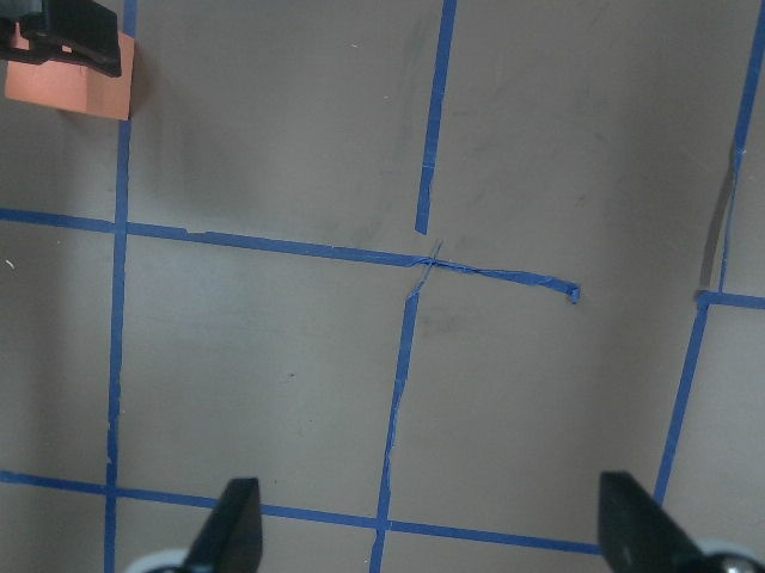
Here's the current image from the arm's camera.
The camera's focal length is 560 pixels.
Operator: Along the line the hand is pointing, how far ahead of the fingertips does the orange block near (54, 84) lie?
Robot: 23.4cm
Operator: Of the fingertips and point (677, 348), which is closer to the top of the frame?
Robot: point (677, 348)
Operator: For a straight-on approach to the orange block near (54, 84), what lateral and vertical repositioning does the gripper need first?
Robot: left by 24.0cm and up by 17.4cm
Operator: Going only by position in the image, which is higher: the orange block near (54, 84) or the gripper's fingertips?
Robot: the orange block near (54, 84)
